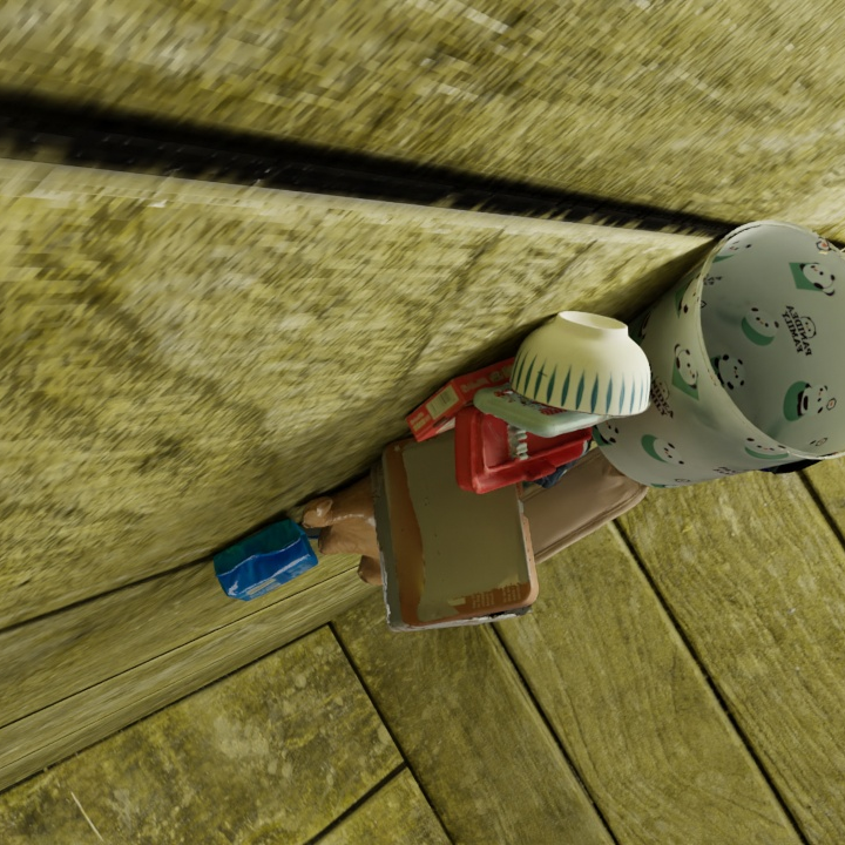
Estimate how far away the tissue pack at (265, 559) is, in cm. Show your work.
Endpoints: (219, 584), (309, 537)
Real span: about 10.4 cm
Span in the image = sqrt((309 - 219)^2 + (584 - 537)^2) = 102 px
Focal length: about 1080 px
Distance = focal length * real span / span in the image = 1080 * 10.4 / 102 = 110.1 cm
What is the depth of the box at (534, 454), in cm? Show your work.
Endpoints: (457, 418), (605, 418)
Real span: about 13.0 cm
Span in the image = 605 - 457 = 148 px
Distance = focal length * real span / span in the image = 1080 * 13.0 / 148 = 94.9 cm
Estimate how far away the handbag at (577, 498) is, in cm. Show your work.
Endpoints: (534, 556), (647, 487)
Real span: about 18.0 cm
Span in the image = sqrt((647 - 534)^2 + (556 - 487)^2) = 132 px
Distance = focal length * real span / span in the image = 1080 * 18.0 / 132 = 147.3 cm
